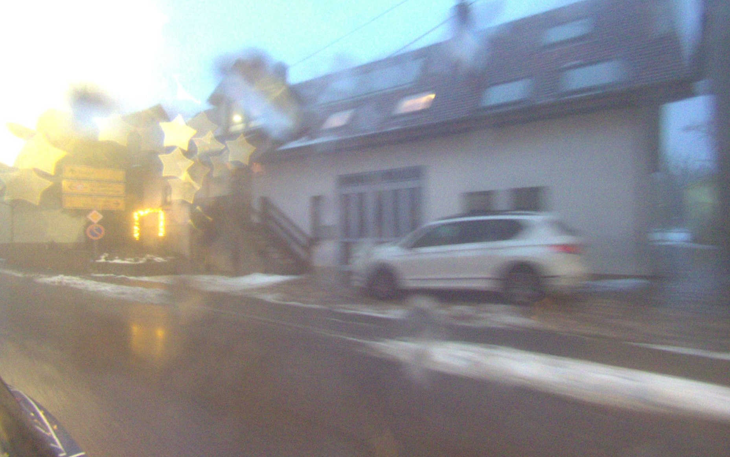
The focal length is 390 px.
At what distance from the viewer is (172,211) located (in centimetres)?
1630

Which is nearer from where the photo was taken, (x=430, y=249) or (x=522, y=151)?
(x=430, y=249)

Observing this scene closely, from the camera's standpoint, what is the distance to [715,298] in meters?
6.55

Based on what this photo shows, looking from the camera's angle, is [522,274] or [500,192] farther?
[500,192]

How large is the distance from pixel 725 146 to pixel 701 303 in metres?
7.48

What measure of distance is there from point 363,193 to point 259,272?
4591 millimetres

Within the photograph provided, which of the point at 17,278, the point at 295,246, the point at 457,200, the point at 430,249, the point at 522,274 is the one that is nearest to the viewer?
the point at 522,274

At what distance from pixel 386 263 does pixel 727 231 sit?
34.1 feet

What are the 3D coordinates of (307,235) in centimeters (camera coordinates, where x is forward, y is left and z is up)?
(1271, 185, -22)

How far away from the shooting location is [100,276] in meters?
15.0

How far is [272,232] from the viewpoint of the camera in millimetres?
11444

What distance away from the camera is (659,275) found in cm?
807

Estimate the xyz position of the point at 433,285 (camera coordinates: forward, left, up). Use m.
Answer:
(7.73, -1.33, -1.09)

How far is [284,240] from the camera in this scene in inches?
523

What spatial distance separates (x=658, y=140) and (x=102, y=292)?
13843mm

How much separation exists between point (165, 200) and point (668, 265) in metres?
17.5

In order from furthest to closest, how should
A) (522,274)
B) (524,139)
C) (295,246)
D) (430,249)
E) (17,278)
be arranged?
1. (17,278)
2. (295,246)
3. (524,139)
4. (430,249)
5. (522,274)

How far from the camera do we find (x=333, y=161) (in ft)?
40.3

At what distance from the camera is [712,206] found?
43.9ft

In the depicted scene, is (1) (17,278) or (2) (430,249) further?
(1) (17,278)

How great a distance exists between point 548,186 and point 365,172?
4947 mm

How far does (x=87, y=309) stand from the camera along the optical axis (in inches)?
322

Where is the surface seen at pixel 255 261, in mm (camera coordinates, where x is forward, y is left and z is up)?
(13425, 3762, -1120)
